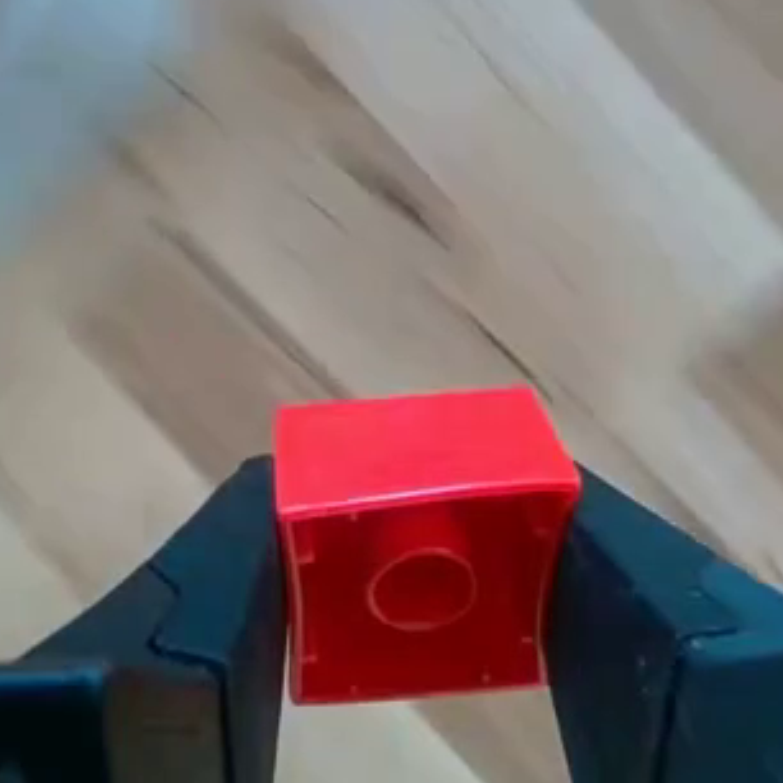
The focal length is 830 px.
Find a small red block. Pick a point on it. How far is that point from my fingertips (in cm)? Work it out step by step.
Where the fingertips would meet: at (402, 493), depth ≈ 10.9 cm
Small red block: at (415, 541), depth ≈ 8.4 cm
Ahead = object depth − fingertip depth = 8.4 − 10.9 = -2.5 cm
Right of the fingertips ≈ -0.1 cm
Down from the fingertips ≈ 0.1 cm
Straight-line distance = √(ahead² + right² + down²) = √((-2.5)² + (-0.1)² + 0.1²) = 2.5 cm
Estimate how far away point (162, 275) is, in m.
0.194
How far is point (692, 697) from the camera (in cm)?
6.0
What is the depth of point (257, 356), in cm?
19.3
